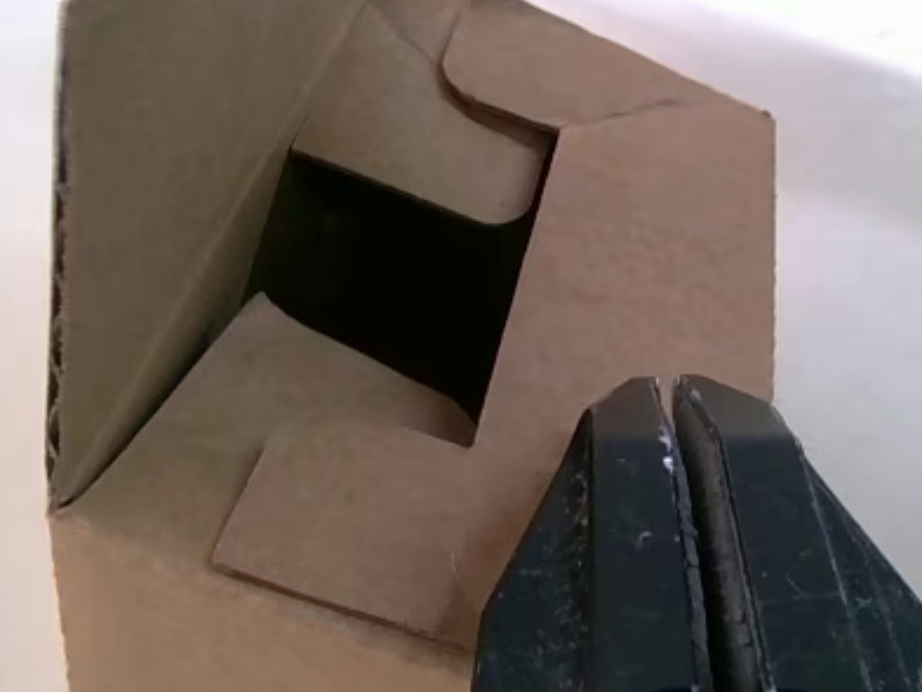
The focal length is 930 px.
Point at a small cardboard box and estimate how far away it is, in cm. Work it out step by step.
Location: (252, 278)
Edges: (68, 672), (549, 15)
Size in pixels = √((549 - 68)² + (672 - 15)²) = 814 px
Real size ≈ 10.9 cm
Depth = focal length × real size / size in pixels = 930 × 10.9 / 814 = 12.5 cm
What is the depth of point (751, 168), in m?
0.136
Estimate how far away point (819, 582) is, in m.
0.063
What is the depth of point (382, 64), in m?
0.128
